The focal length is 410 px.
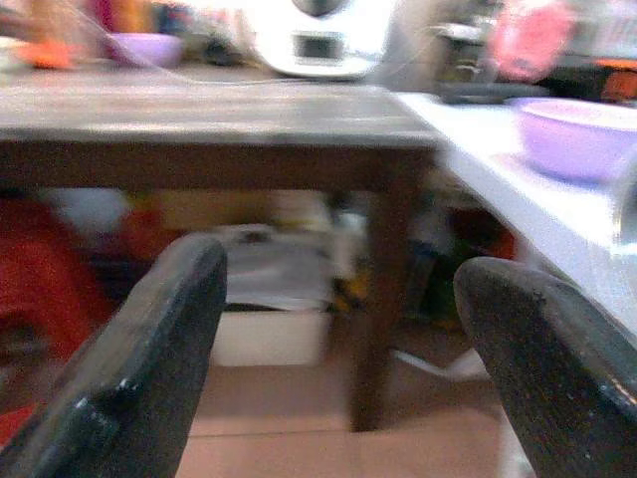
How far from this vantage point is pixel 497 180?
44.9 centimetres

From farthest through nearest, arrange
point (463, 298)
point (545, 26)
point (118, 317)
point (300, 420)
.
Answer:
1. point (300, 420)
2. point (545, 26)
3. point (463, 298)
4. point (118, 317)

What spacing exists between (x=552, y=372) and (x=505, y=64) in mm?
874

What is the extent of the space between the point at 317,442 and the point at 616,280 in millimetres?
771

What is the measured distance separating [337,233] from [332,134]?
586mm

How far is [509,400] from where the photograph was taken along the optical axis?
8.2cm

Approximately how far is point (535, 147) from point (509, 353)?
0.396 meters

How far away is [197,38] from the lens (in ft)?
3.252

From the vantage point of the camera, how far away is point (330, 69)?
0.837m

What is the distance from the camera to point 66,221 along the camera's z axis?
33.11 inches

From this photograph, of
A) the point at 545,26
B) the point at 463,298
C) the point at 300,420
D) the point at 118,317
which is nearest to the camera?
the point at 118,317

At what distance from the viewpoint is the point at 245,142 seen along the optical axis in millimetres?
513

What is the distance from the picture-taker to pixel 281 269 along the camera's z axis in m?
1.004

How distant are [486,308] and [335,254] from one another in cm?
100.1

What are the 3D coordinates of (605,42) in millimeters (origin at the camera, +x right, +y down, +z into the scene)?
(591, -406, 845)

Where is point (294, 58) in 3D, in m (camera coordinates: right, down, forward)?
(-0.061, -0.369, 0.835)

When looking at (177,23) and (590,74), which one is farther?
(177,23)

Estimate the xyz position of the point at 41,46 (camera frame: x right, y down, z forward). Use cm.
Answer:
(-57.8, -38.8, 82.0)

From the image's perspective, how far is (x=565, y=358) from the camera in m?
0.065

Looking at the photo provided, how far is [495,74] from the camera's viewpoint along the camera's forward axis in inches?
32.68

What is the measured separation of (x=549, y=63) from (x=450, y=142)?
444 millimetres

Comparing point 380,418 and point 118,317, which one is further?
point 380,418

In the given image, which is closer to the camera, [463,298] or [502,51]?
[463,298]
